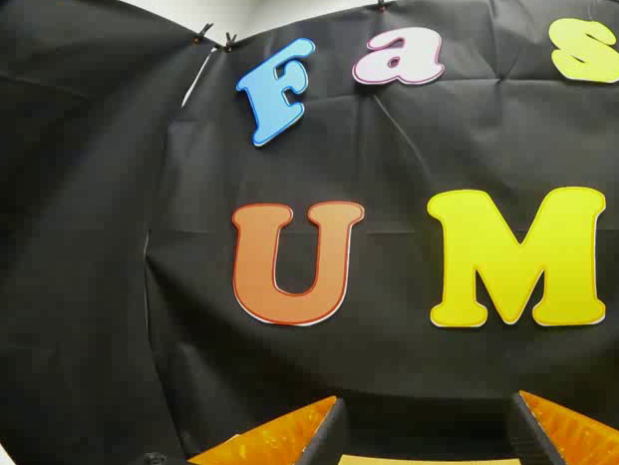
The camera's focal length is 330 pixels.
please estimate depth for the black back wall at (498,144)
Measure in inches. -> 19.8 in
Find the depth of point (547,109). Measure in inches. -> 18.5 in
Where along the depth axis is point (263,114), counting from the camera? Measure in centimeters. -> 70.3 cm
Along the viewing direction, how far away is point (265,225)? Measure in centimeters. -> 66.5 cm
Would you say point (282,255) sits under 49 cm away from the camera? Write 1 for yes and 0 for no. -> 0
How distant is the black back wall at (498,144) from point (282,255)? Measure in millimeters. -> 487 mm
